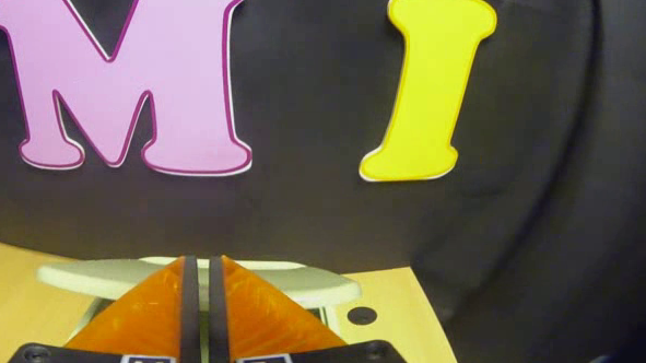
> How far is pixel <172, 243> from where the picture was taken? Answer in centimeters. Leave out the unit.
54.4
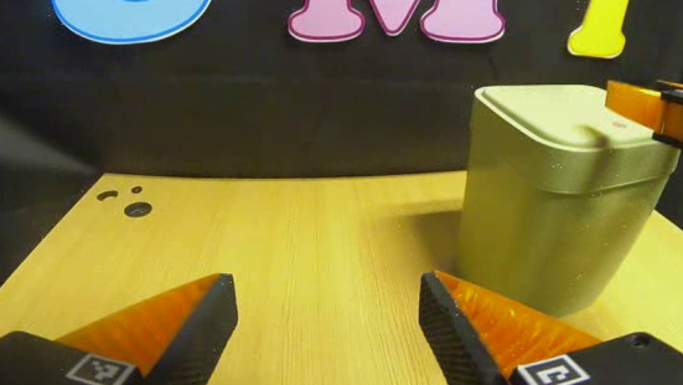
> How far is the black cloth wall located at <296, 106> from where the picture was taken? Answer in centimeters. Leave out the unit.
62.1
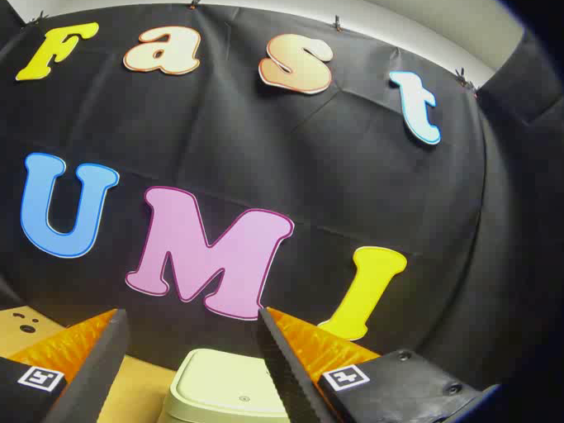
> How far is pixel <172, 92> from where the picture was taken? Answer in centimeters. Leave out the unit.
56.3
